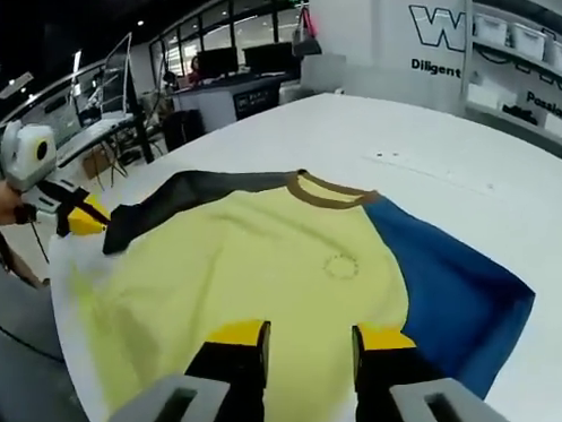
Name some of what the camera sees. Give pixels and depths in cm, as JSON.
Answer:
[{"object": "shirt", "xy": [269, 260], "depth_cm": 24.5}, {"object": "blue sleeve", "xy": [439, 283], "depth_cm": 18.6}]

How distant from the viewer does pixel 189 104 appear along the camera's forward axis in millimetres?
2263

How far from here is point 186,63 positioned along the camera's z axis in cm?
440.3

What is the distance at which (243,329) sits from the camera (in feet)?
0.32

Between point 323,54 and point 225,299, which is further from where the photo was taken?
point 323,54

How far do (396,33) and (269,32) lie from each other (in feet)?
6.95

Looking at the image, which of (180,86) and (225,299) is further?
(180,86)

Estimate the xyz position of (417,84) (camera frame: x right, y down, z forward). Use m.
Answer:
(0.597, -0.580, 0.834)

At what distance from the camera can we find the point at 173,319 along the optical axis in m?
0.20

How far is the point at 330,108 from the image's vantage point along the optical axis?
76.8cm

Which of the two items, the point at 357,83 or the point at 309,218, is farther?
the point at 357,83

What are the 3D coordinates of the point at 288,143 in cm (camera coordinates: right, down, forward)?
(1.6, -14.9, 51.2)

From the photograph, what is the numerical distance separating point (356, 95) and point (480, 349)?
1161 mm

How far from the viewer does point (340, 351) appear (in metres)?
0.16

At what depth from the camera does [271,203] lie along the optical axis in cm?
32.7

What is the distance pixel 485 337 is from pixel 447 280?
0.246 ft

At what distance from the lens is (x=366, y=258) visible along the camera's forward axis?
0.752 feet

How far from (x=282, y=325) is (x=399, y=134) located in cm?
53.2
